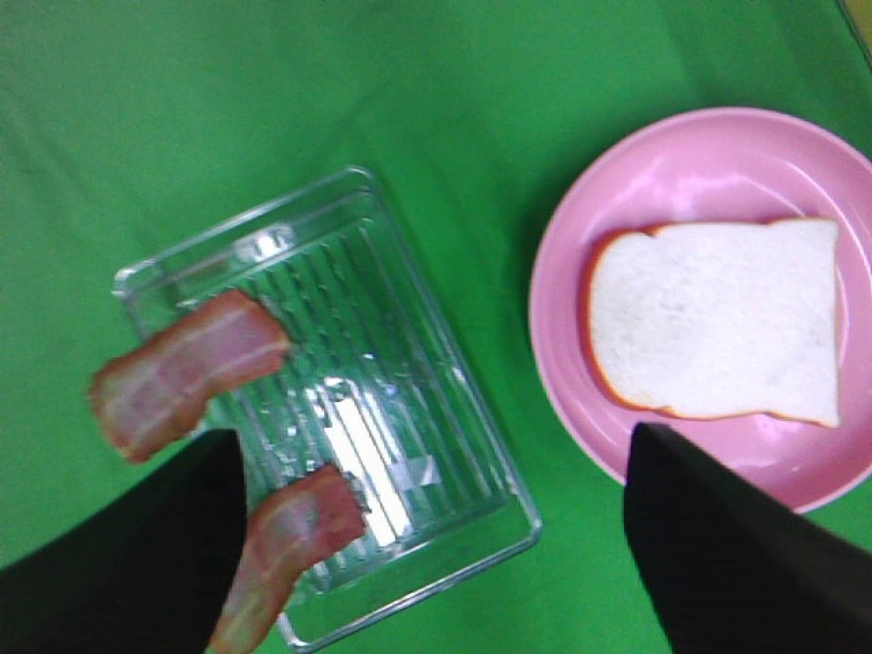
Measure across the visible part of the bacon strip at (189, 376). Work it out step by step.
True span ≈ 4.1 cm
Opposite edges: (160, 331), (206, 401)
Apparent span = √((206 − 160)² + (401 − 331)²) = 84 px
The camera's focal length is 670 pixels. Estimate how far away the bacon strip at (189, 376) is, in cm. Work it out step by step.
Depth = focal length × true span ÷ apparent span = 670 × 4.1 ÷ 84 = 32.7 cm
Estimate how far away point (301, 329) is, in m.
0.37
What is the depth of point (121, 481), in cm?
36.5
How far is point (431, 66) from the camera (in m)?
0.37
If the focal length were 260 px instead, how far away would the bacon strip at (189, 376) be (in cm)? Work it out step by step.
Depth = focal length × true span ÷ apparent span = 260 × 4.1 ÷ 84 = 12.7 cm
